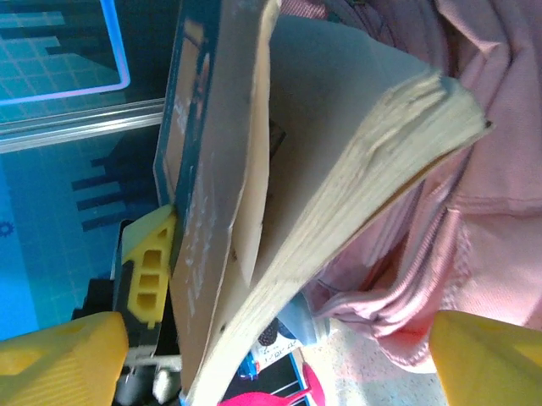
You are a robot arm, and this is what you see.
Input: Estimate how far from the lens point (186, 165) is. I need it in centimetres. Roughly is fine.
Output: 16
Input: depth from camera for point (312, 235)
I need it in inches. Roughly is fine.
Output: 4
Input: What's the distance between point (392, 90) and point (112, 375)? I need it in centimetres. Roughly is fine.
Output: 10
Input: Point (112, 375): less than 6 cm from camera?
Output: No.
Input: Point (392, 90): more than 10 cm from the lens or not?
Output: No.
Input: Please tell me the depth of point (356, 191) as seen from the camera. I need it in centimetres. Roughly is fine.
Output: 9
